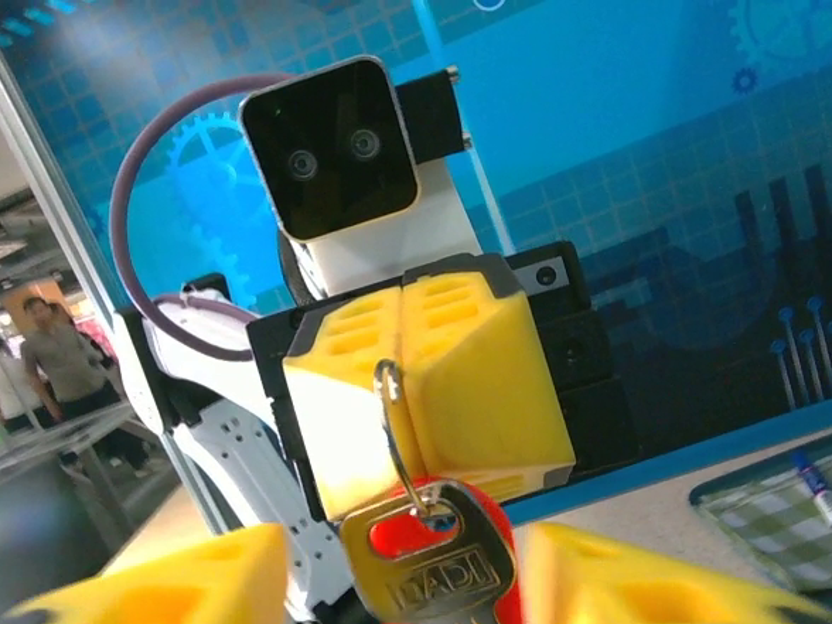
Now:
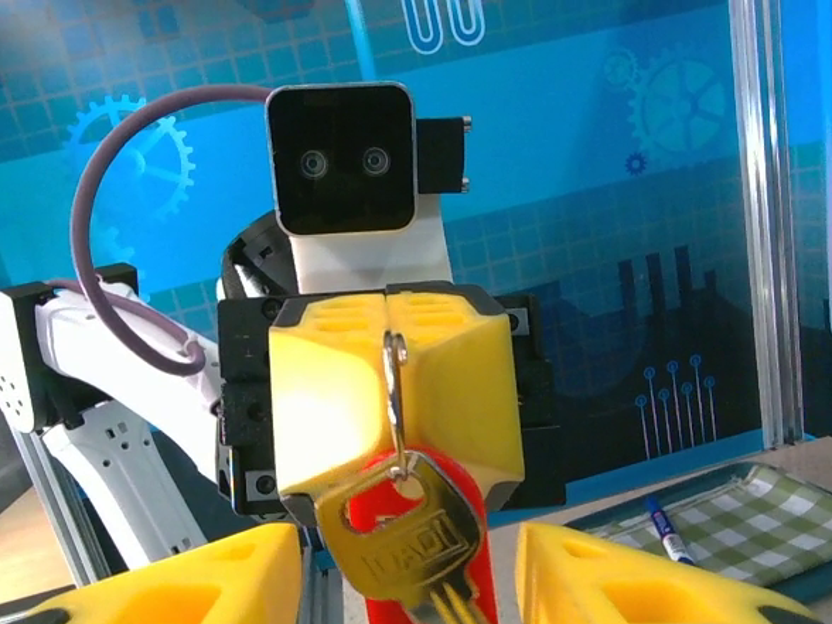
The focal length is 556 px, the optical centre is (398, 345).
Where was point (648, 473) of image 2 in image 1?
[794, 425]
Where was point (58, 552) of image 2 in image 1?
[208, 534]
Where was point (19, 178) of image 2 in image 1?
[134, 206]
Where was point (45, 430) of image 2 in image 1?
[174, 430]
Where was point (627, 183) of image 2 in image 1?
[736, 105]
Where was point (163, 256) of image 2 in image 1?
[263, 258]
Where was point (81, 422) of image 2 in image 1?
[199, 420]
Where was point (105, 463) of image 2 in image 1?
[224, 455]
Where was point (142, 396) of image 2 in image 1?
[245, 389]
